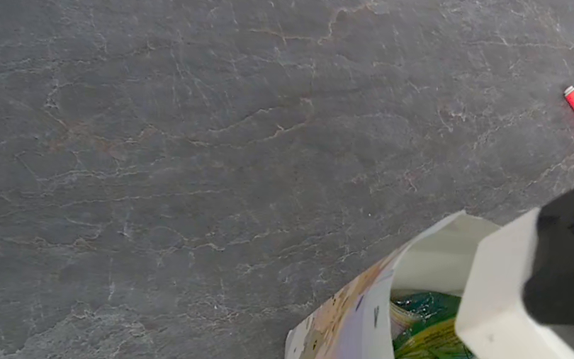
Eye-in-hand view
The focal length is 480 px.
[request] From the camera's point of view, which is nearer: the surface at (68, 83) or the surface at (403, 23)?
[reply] The surface at (68, 83)
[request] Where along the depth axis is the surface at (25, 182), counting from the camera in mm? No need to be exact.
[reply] 381 millimetres
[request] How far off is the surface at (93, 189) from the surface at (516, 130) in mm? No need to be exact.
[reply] 421 millimetres
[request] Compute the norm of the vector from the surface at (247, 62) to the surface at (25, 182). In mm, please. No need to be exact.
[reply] 190 millimetres
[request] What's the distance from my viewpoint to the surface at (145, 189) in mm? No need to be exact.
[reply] 397 millimetres
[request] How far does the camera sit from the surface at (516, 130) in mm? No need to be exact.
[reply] 518 millimetres
